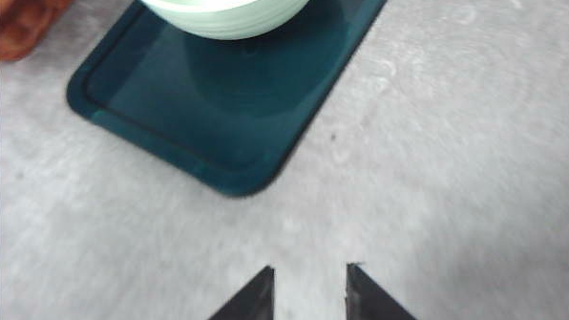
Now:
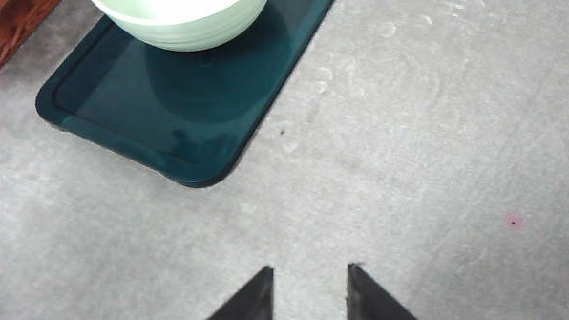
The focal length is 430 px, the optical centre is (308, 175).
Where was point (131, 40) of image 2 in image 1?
[166, 25]
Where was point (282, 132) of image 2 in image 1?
[333, 137]
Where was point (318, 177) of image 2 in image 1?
[373, 193]
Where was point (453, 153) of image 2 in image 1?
[542, 173]
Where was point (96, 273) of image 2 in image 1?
[125, 289]
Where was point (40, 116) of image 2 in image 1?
[70, 107]
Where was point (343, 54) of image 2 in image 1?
[409, 45]
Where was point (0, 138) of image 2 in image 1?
[29, 131]
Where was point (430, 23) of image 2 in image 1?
[518, 8]
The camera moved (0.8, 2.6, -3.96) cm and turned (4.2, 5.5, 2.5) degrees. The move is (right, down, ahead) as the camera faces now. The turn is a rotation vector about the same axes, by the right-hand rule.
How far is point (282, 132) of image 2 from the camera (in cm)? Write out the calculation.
Same point in image 1: (333, 137)
Lens distortion: small
With the camera's turn undone = (333, 137) rotated by (-4.2, -5.5, -2.5) degrees = (291, 169)
Shift in y = 169 - 132 = 37 px
Pixels from centre = 169 - 175 = -6 px
Depth = (focal length × move down - pixels from centre × move ahead) / shift = (430 × 2.6 - (-6) × (-3.96)) / 37 = (1118 - 23.76) / 37 = 1094.24 / 37 = 29.6 cm
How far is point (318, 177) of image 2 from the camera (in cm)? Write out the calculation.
Same point in image 1: (373, 193)
Lens distortion: small
With the camera's turn undone = (373, 193) rotated by (-4.2, -5.5, -2.5) degrees = (333, 222)
Shift in y = 222 - 177 = 45 px
Pixels from centre = 222 - 175 = 47 px
Depth = (focal length × move down - pixels from centre × move ahead) / shift = (430 × 2.6 - 47 × (-3.96)) / 45 = (1118 - (-186.12)) / 45 = 1304.12 / 45 = 29.0 cm
